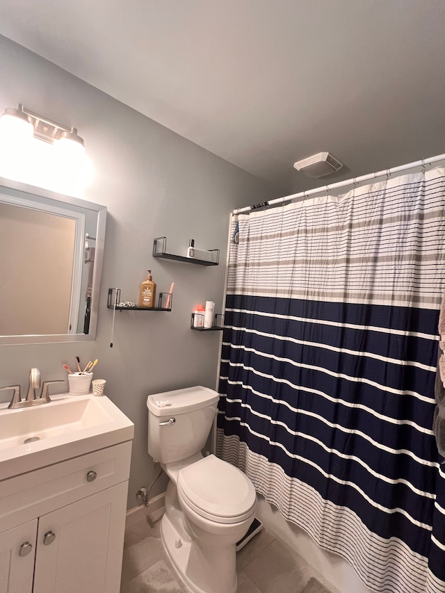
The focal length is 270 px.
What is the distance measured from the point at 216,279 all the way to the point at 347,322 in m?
0.99

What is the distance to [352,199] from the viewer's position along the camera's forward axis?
1.41 m

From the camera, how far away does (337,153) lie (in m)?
1.79

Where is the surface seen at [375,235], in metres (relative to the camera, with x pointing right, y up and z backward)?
(0.75, 0.30, -1.32)

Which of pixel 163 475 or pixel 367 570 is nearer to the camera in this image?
pixel 367 570

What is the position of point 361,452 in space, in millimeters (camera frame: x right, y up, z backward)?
(669, -752, -1301)

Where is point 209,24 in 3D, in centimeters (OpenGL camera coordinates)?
(-5, 107, -106)

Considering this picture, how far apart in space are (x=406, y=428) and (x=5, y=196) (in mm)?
2074

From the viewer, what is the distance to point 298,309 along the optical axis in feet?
5.32

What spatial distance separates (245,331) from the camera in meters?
1.94

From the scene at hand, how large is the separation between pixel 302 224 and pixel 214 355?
44.7 inches

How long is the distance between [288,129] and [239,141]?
1.10 feet

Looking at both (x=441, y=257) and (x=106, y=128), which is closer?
(x=441, y=257)

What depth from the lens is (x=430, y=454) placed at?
1.09 meters

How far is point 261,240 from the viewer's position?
1.88 meters

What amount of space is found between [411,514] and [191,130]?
7.51 ft

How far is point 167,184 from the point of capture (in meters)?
1.74

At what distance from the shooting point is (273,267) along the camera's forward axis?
1.80m

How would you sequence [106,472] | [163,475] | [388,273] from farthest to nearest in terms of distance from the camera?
[163,475], [388,273], [106,472]

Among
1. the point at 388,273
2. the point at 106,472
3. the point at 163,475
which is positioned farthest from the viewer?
the point at 163,475

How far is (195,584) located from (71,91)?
2536mm

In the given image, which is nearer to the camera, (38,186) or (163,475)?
(38,186)

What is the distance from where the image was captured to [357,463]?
1317 mm
